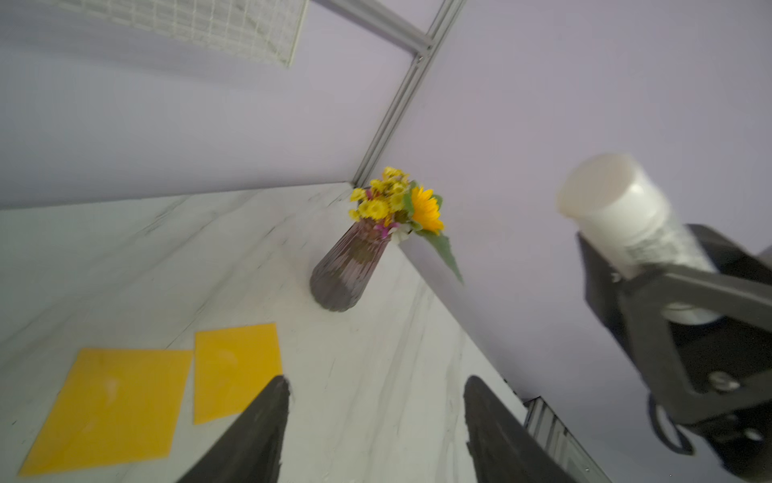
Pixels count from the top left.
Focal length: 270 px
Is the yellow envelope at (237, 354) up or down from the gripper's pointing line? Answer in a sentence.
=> In the gripper's frame, pointing straight at the yellow envelope at (237, 354) requires the gripper to move down.
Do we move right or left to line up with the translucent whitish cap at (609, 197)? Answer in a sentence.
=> Aligning the TCP with the translucent whitish cap at (609, 197) requires a shift to the right.
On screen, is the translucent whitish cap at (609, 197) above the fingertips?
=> Yes.
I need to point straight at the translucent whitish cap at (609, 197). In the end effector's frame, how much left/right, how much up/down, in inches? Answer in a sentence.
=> Aligning the claw with the translucent whitish cap at (609, 197) in the gripper's frame takes 3.0 in to the right and 2.3 in up.
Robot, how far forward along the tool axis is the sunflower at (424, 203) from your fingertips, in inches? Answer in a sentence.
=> Only counting the approach direction, the sunflower at (424, 203) is forward of the fingertip plane by 11.9 in.
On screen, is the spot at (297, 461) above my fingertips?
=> No.
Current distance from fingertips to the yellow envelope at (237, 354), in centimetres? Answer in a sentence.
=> From the fingertips, the distance to the yellow envelope at (237, 354) comes to 37.0 cm.
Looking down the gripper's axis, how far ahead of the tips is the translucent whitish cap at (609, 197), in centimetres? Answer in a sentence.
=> The translucent whitish cap at (609, 197) lies ahead of the gripper tips, along the gripper axis, by 2.2 cm.
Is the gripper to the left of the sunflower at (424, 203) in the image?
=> Yes
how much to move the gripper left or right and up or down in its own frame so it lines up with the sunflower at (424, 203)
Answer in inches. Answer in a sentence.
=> The alignment correction needed for the sunflower at (424, 203) in gripper coordinates is 2.5 in to the right and 1.8 in down.
